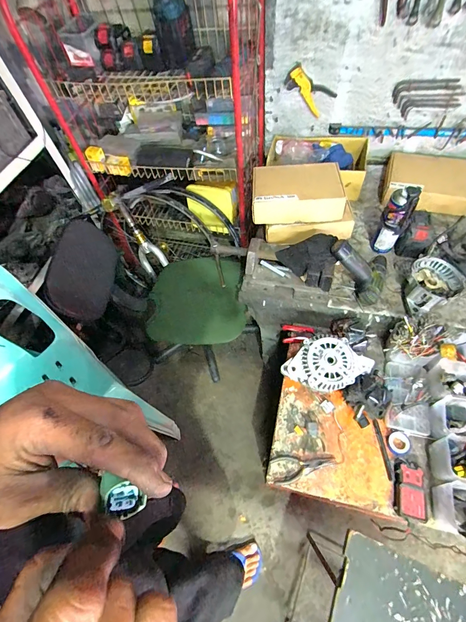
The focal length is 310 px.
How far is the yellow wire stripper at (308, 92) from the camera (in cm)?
101.8
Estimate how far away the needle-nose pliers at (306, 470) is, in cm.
73.3
